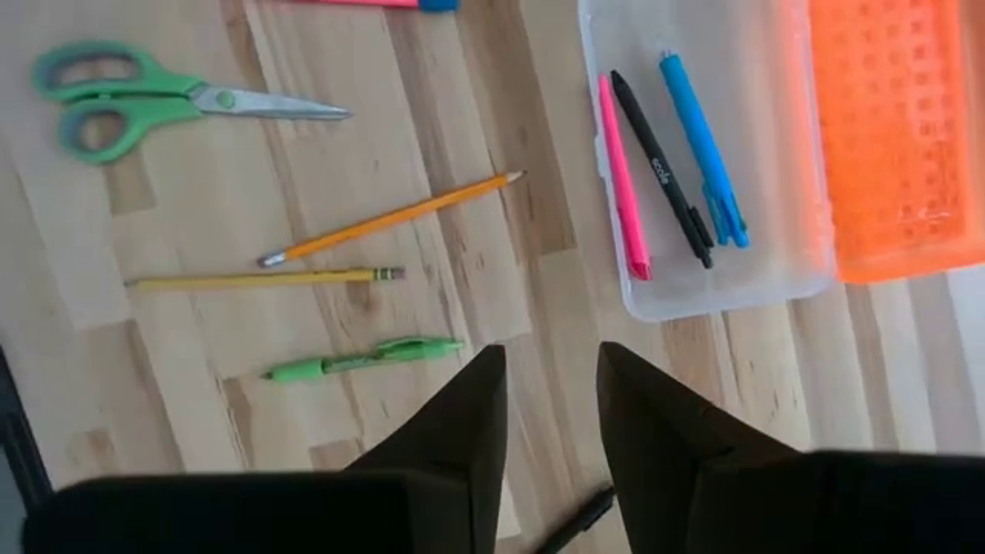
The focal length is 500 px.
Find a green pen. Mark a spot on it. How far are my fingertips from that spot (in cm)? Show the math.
Where the fingertips would meet: at (549, 362), depth ~ 10.9 cm
Green pen: at (363, 359), depth ~ 34.2 cm
Forward = object depth - fingertip depth = 34.2 - 10.9 = 23.3 cm
Right of the fingertips ~ -10.5 cm
Down from the fingertips ~ 3.8 cm
Total distance = sqrt(forward**2 + right**2 + down**2) = sqrt(23.3**2 + (-10.5)**2 + 3.8**2) = 25.8 cm
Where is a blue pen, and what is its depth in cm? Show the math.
Location: (702, 146)
Edges: (672, 52), (735, 245)
Size in the image = sqrt((735 - 672)**2 + (245 - 52)**2) = 203 px
Actual size ~ 13.2 cm
Distance = focal length * actual size / size in the image = 500 * 13.2 / 203 = 32.5 cm
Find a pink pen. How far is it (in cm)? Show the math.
Location: (622, 183)
Edges: (603, 74), (642, 279)
Size in the image = sqrt((642 - 603)**2 + (279 - 74)**2) = 209 px
Actual size ~ 13.9 cm
Distance = focal length * actual size / size in the image = 500 * 13.9 / 209 = 33.3 cm
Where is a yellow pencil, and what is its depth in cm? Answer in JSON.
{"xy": [254, 277], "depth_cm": 33.8}
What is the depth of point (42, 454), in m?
0.347
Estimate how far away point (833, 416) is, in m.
0.359
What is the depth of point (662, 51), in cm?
32.8
